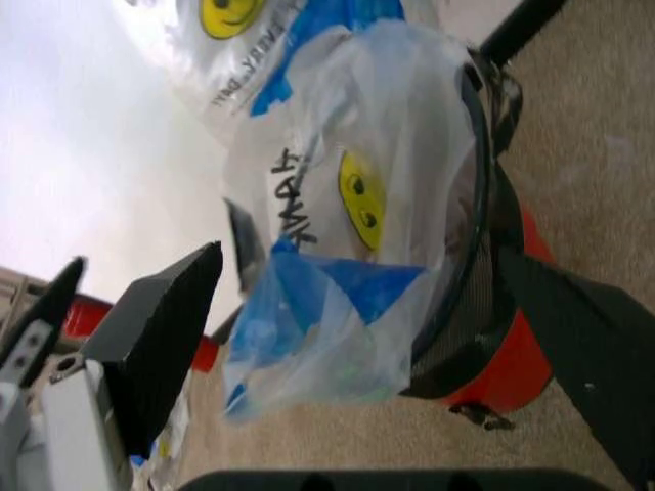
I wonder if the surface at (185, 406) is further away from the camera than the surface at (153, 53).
yes

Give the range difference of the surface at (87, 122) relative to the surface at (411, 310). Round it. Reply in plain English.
The surface at (87, 122) sits 33 centimetres further back.

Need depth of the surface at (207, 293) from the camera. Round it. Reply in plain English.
Somewhere near 11 centimetres.

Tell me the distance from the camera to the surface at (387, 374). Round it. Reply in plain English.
Roughly 19 centimetres from the viewpoint.

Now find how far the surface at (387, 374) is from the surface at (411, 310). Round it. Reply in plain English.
I get 3 centimetres.

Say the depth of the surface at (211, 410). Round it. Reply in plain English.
The depth is 98 centimetres.

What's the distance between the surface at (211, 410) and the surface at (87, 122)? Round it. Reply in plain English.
Estimated: 69 centimetres.

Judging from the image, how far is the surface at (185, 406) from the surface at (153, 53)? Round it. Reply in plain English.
roughly 93 centimetres

